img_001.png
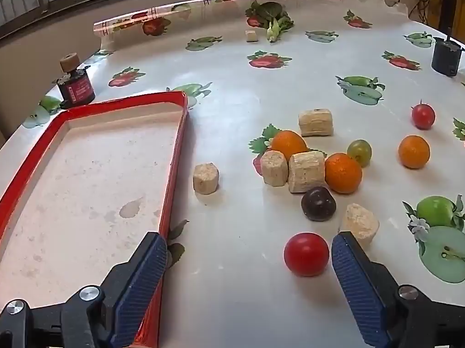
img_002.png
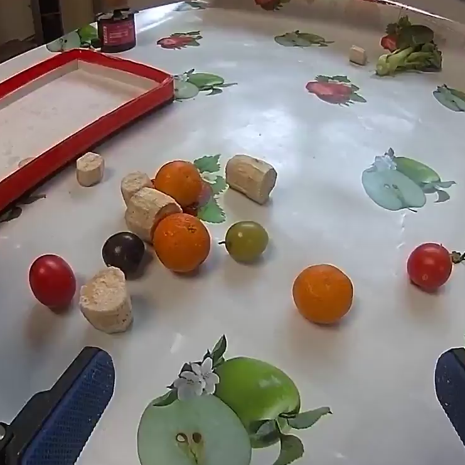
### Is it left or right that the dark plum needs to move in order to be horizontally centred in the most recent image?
right

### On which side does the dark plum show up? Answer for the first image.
right

